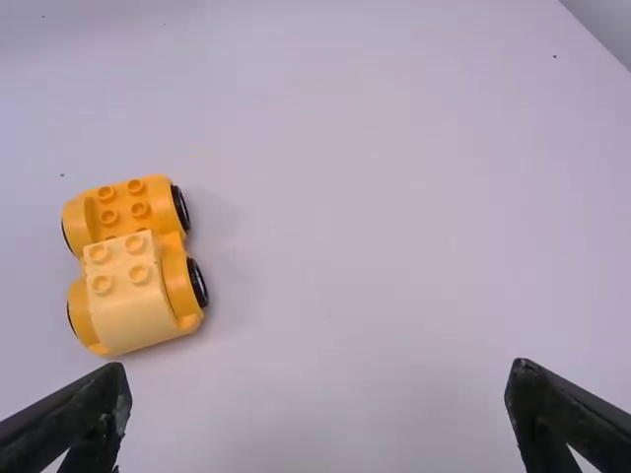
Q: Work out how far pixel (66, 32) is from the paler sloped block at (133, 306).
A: about 265mm
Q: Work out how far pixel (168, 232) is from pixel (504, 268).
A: about 193mm
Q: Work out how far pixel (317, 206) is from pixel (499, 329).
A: about 126mm
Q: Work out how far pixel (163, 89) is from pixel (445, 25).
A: about 241mm
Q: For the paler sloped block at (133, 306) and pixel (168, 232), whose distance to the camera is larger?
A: pixel (168, 232)
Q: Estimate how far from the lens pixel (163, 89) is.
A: about 281mm
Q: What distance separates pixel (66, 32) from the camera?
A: about 305mm
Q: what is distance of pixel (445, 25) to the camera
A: about 331mm
